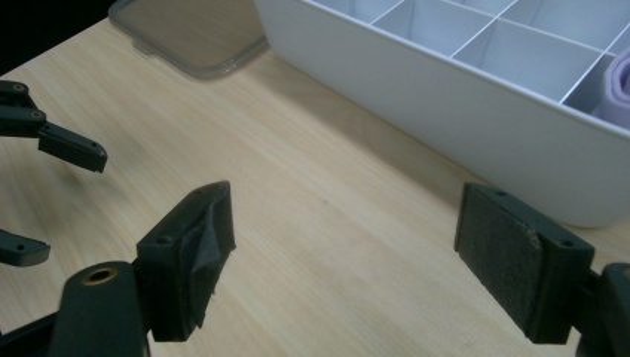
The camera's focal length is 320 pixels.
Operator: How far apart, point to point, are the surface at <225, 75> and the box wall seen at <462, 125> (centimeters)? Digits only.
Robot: 21.4
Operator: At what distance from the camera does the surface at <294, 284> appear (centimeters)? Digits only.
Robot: 18.5
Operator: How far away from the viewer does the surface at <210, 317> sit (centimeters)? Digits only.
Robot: 18.2
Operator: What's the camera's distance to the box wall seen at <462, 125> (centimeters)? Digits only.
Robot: 17.8
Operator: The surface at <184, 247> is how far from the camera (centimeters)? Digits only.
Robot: 6.8
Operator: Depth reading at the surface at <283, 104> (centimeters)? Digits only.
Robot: 26.6
